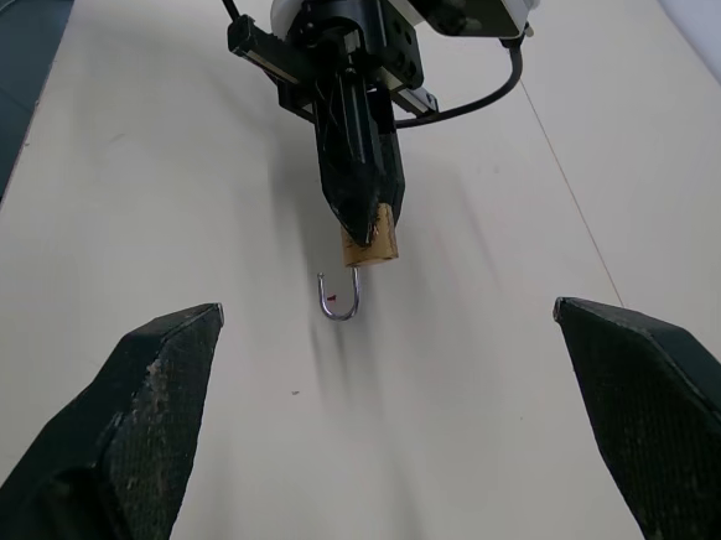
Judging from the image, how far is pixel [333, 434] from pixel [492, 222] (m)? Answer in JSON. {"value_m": 0.192}
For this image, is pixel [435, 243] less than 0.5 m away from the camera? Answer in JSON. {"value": true}
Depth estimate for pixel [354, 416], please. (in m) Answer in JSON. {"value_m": 0.228}
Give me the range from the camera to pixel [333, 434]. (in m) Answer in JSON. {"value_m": 0.220}
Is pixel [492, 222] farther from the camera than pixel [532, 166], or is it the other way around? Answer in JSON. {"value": "pixel [532, 166]"}
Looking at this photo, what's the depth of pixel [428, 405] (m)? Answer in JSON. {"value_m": 0.245}
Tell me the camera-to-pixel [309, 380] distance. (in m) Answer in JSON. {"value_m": 0.229}
